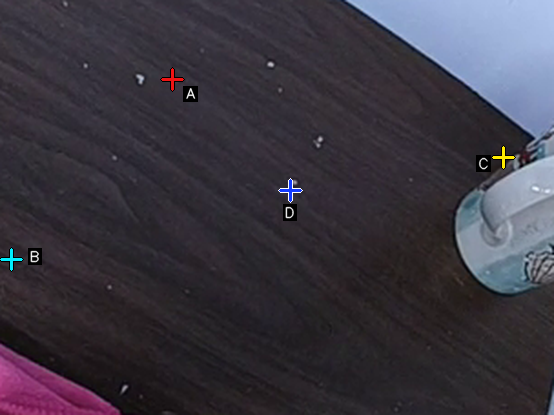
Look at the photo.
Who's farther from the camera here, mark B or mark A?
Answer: Farther: mark A
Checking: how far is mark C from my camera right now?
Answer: Maybe 44.0cm.
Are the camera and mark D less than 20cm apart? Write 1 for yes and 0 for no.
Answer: 0
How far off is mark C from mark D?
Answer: Somewhere around 18.6cm.
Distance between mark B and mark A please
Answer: Estimated: 14.0cm.
